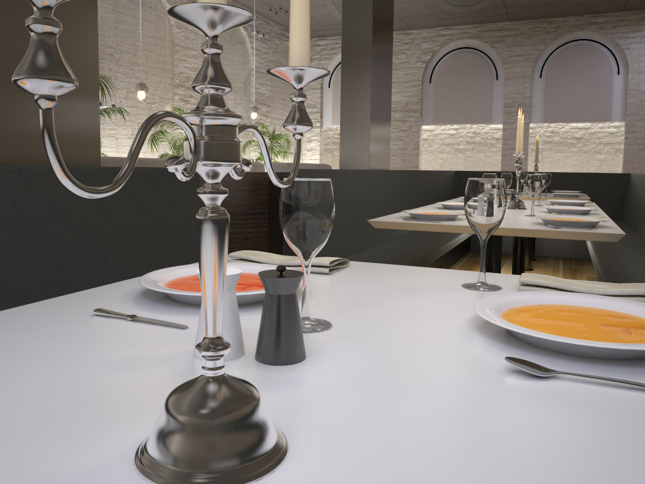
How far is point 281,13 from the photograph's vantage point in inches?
408

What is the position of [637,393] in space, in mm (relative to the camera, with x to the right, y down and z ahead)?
(353, 196, 624)

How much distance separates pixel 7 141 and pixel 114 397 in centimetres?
162

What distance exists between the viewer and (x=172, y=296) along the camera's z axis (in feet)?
3.30

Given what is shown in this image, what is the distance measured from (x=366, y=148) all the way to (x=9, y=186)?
167 inches

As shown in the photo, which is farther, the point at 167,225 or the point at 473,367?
the point at 167,225

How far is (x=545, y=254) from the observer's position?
6.68 m

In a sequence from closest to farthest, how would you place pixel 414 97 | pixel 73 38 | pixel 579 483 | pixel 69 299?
pixel 579 483
pixel 69 299
pixel 73 38
pixel 414 97

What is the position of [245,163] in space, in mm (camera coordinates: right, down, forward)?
(-70, -50, 504)

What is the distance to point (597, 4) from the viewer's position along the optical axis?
31.2 ft

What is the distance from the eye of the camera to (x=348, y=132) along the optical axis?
5503 mm

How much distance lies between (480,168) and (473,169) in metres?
0.15

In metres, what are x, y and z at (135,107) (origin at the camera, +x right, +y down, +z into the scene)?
(-2.50, -1.49, 7.47)

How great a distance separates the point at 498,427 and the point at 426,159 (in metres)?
12.8

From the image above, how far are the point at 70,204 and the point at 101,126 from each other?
19.1ft

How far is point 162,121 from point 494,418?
7798 mm

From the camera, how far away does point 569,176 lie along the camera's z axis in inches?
267

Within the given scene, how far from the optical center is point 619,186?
259 inches

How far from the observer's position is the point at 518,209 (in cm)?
358

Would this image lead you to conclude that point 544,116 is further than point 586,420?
Yes

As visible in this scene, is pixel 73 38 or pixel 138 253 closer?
pixel 138 253

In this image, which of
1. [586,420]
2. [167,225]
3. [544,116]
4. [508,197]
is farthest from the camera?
[544,116]

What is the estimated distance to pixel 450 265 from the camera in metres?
5.80
